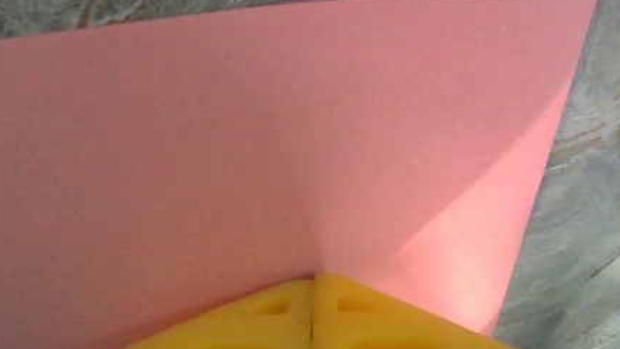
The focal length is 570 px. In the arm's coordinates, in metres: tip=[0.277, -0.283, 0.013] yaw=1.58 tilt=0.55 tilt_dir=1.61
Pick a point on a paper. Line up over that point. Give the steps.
Paper: pixel (98, 184)
Going straight down, the gripper lands at: (306, 307)
Offset right in the image ≈ -0.029 m
Offset up in the image ≈ 0.035 m
Image right, in the arm's axes = (cos(yaw), sin(yaw)) = (cos(1.58), sin(1.58)) = (-0.009, 1.000)
Image up, in the arm's axes = (-sin(yaw), cos(yaw)) = (-1.000, -0.009)
Move = offset right × image right + offset up × image up = -0.029 × (-0.009, 1.000) + 0.035 × (-1.000, -0.009) = (-0.035, -0.029) m
Goal = tip + move = (0.277, -0.283) + (-0.035, -0.029) = (0.242, -0.312) m
Distance to move = √((-0.035)² + (-0.029)²) = 0.045 m
Already lined up (within 0.02 m)? 0.045 ≥ 0.02, so no
